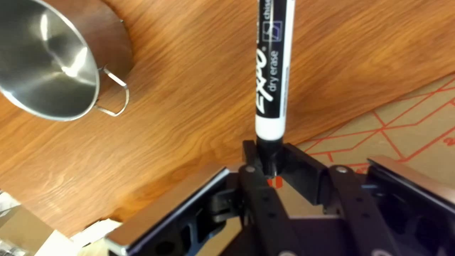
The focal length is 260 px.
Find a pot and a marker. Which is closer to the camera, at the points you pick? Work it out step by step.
Pot: pixel (65, 44), depth ≈ 25.0 cm
Marker: pixel (275, 17), depth ≈ 11.7 cm
Compare the depths: 11.7 < 25.0
Answer: marker
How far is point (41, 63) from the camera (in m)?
0.242
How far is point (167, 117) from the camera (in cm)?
28.9
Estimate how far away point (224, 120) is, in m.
0.283
